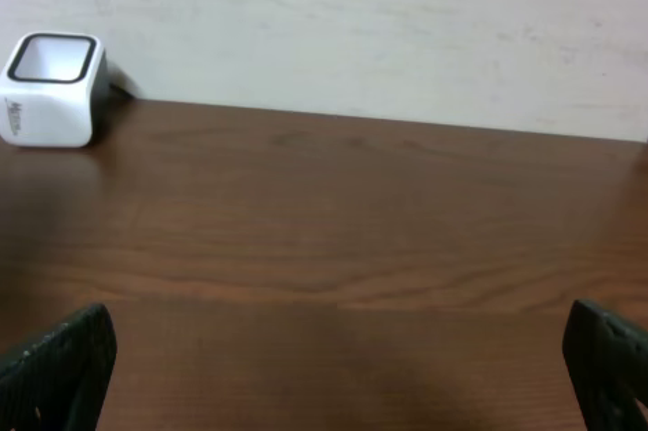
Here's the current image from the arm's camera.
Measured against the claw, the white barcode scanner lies left.
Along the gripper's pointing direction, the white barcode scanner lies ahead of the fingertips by 14 inches.
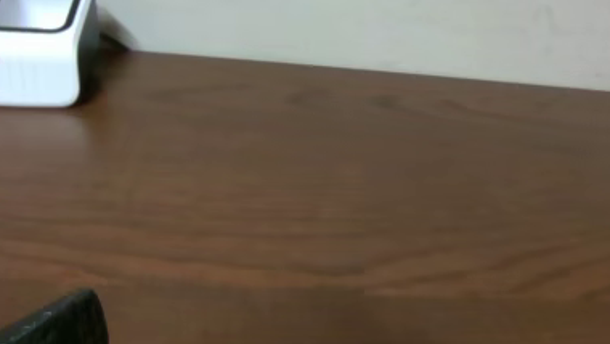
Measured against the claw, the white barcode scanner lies left.
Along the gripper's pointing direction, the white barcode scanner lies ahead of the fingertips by 14 inches.
